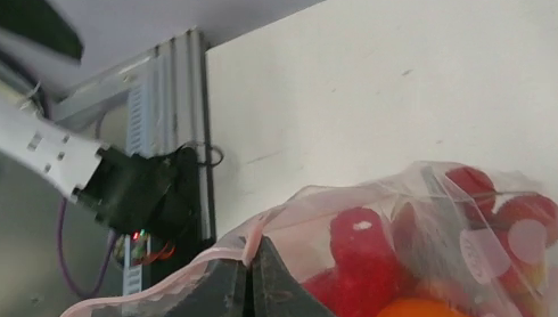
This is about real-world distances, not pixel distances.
How far is it from the spot at (301, 72) over to the spot at (549, 136)? -> 28.4 centimetres
What's the depth to the spot at (503, 25)? -> 53.6 centimetres
Please give distance of the spot at (260, 179) from the spot at (277, 133). -> 6.0 centimetres
